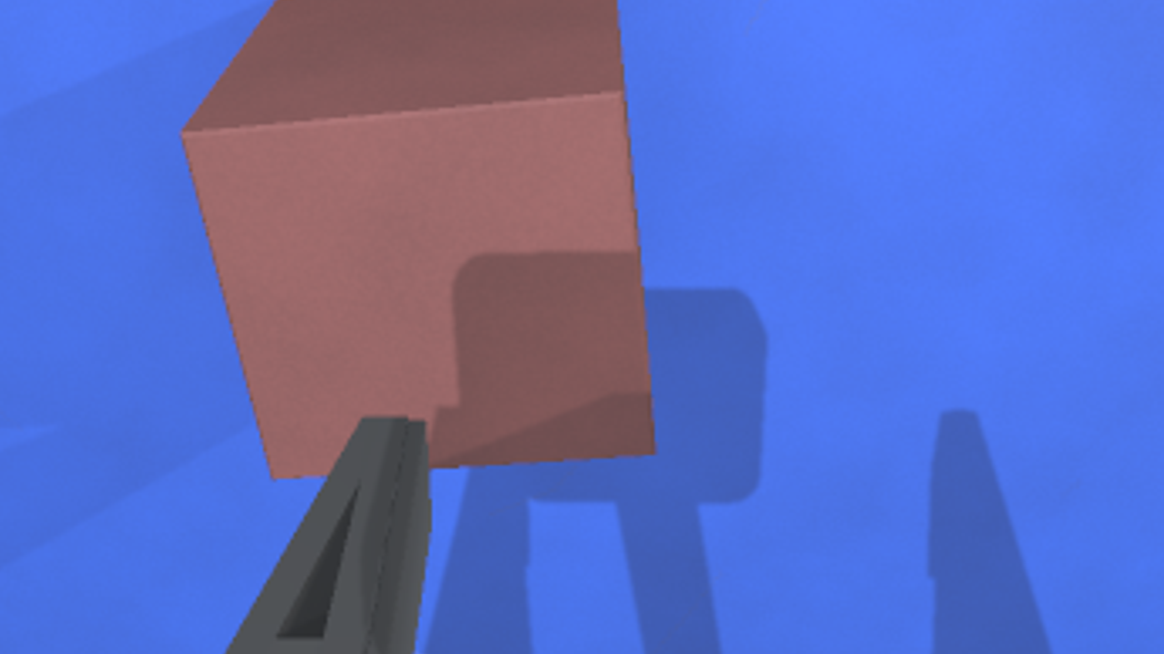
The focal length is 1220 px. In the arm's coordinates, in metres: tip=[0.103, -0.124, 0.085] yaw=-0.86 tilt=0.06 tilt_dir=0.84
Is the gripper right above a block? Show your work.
Block: pixel (433, 220)
Spot straight below the gripper: (719, 96)
Error right in the picture: about -0.042 m
Error up in the picture: about 0.005 m (as if seen from straight overhead; perspective puts the point's pixel below the landing spot)
Picture right, in the arm's axes = (cos(yaw), sin(yaw)) = (cos(-0.86), sin(-0.86)) = (0.652, -0.758)
Picture up, in the arm's axes = (-sin(yaw), cos(yaw)) = (0.758, 0.652)
Move = error right * picture right + error up * picture up = -0.042 * (0.652, -0.758) + 0.005 * (0.758, 0.652) = (-0.024, 0.035) m
Target = tip + move = (0.103, -0.124) + (-0.024, 0.035) = (0.079, -0.089) m
Distance to move = sqrt((-0.024)^2 + 0.035^2) = 0.042 m
Lined up (within 0.02 m)? 0.042 >= 0.02, so no
